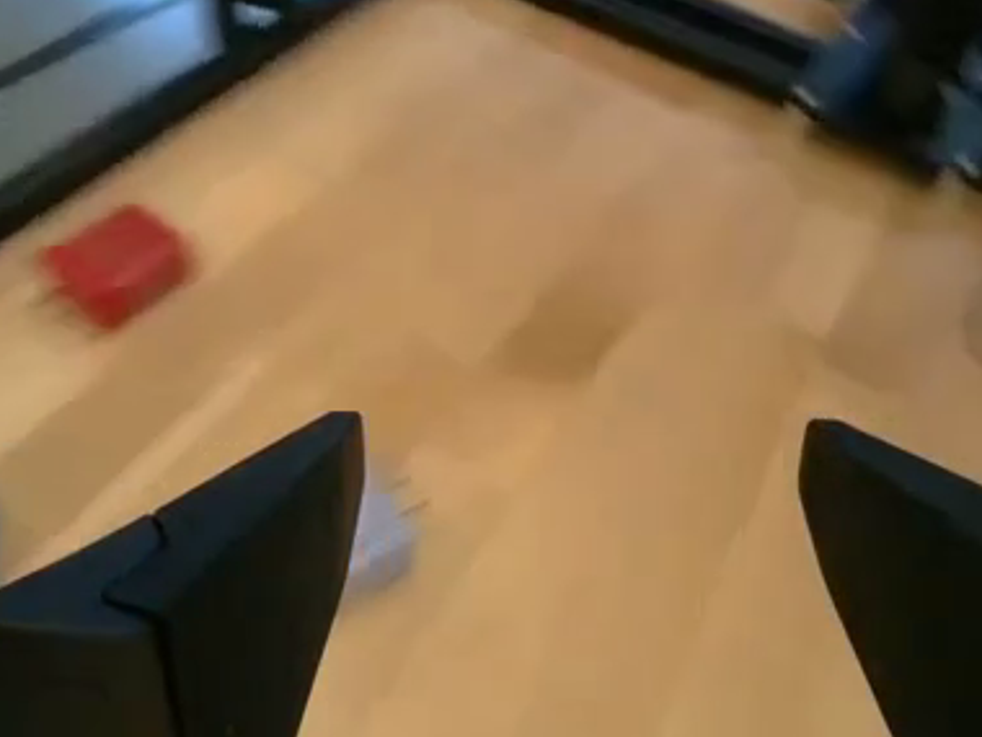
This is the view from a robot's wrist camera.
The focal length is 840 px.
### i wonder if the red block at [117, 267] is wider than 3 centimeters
Yes

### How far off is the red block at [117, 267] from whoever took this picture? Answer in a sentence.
I'd say 39.0 centimeters.

